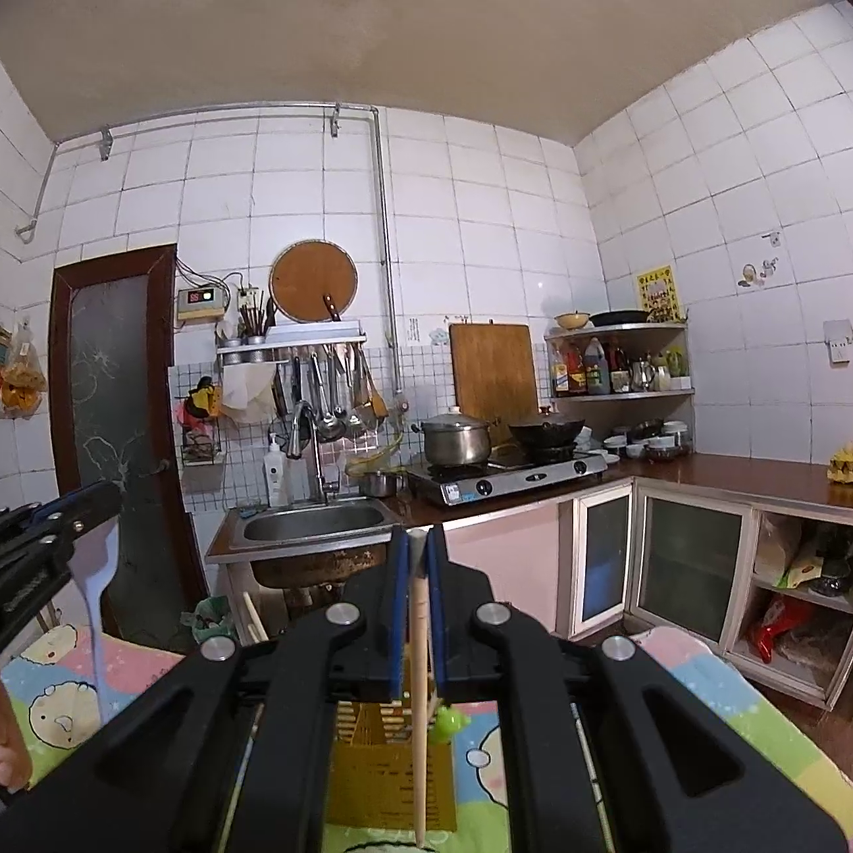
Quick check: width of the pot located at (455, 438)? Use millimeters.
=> 249 mm
